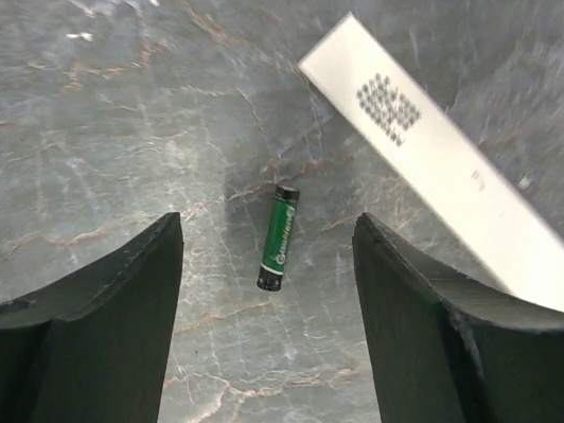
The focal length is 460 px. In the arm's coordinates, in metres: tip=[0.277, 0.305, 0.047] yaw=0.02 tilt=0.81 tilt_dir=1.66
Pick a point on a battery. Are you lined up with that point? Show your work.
Battery: pixel (286, 195)
Spot straight below the gripper: (275, 205)
Error right in the image ≈ 0.004 m
Error up in the image ≈ 0.004 m
Image right, in the arm's axes = (cos(yaw), sin(yaw)) = (cos(0.02), sin(0.02)) = (1.000, 0.020)
Image up, in the arm's axes = (-sin(yaw), cos(yaw)) = (-0.020, 1.000)
Move = error right × image right + error up × image up = 0.004 × (1.000, 0.020) + 0.004 × (-0.020, 1.000) = (0.004, 0.004) m
New position = tip + move = (0.277, 0.305) + (0.004, 0.004) = (0.281, 0.309) m
Distance to move = √(0.004² + 0.004²) = 0.006 m
Lined up (within 0.02 m)? 0.006 < 0.02, so yes
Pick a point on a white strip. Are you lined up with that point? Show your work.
White strip: pixel (442, 165)
Spot straight below the gripper: (275, 205)
Error right in the image ≈ 0.066 m
Error up in the image ≈ 0.016 m
Image right, in the arm's axes = (cos(yaw), sin(yaw)) = (cos(0.02), sin(0.02)) = (1.000, 0.020)
Image up, in the arm's axes = (-sin(yaw), cos(yaw)) = (-0.020, 1.000)
Move = error right × image right + error up × image up = 0.066 × (1.000, 0.020) + 0.016 × (-0.020, 1.000) = (0.066, 0.017) m
New position = tip + move = (0.277, 0.305) + (0.066, 0.017) = (0.343, 0.322) m
Distance to move = √(0.066² + 0.017²) = 0.068 m
Lined up (within 0.02 m)? 0.068 ≥ 0.02, so no
